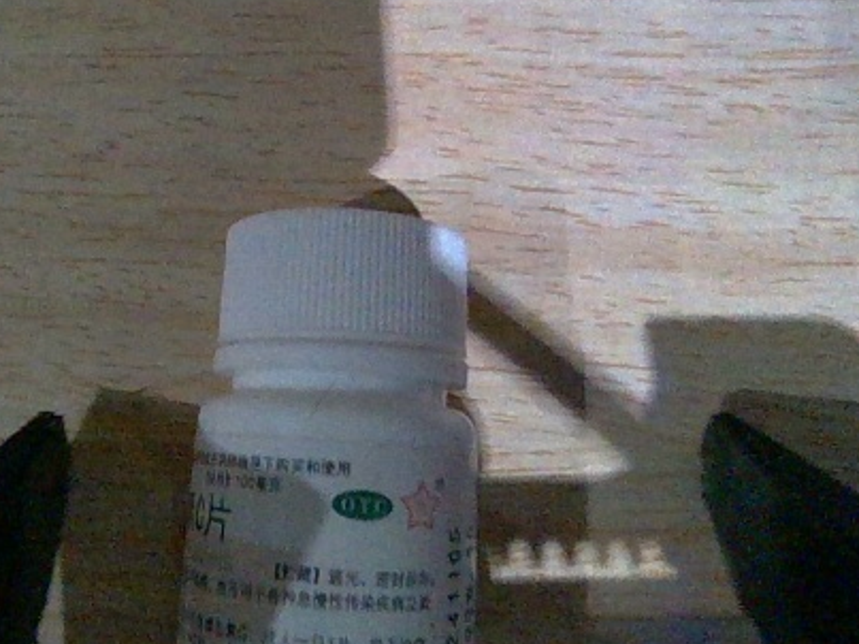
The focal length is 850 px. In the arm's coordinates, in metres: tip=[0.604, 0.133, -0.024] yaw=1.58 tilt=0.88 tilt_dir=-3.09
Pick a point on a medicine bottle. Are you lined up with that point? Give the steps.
Medicine bottle: at (333, 480)
Going straight down, the gripper lands at: (378, 445)
Gap right in the image ≈ -0.005 m
Gap up in the image ≈ -0.007 m
Image right, in the arm's axes = (cos(yaw), sin(yaw)) = (cos(1.58), sin(1.58)) = (-0.009, 1.000)
Image up, in the arm's axes = (-sin(yaw), cos(yaw)) = (-1.000, -0.009)
Move = gap right × image right + gap up × image up = -0.005 × (-0.009, 1.000) + (-0.007) × (-1.000, -0.009) = (0.007, -0.005) m
New position = tip + move = (0.604, 0.133) + (0.007, -0.005) = (0.611, 0.128) m
Length of the move = √(0.007² + (-0.005)²) = 0.009 m
Lined up (within 0.02 m)? 0.009 < 0.02, so yes
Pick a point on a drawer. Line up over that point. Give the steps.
Drawer: at (651, 54)
Going straight down, the gripper lands at: (378, 445)
Gap right in the image ≈ 0.036 m
Gap up in the image ≈ 0.049 m
Image right, in the arm's axes = (cos(yaw), sin(yaw)) = (cos(1.58), sin(1.58)) = (-0.009, 1.000)
Image up, in the arm's axes = (-sin(yaw), cos(yaw)) = (-1.000, -0.009)
Move = gap right × image right + gap up × image up = 0.036 × (-0.009, 1.000) + 0.049 × (-1.000, -0.009) = (-0.049, 0.036) m
New position = tip + move = (0.604, 0.133) + (-0.049, 0.036) = (0.555, 0.169) m
Length of the move = √((-0.049)² + 0.036²) = 0.061 m
Already lined up (within 0.02 m)? 0.061 ≥ 0.02, so no
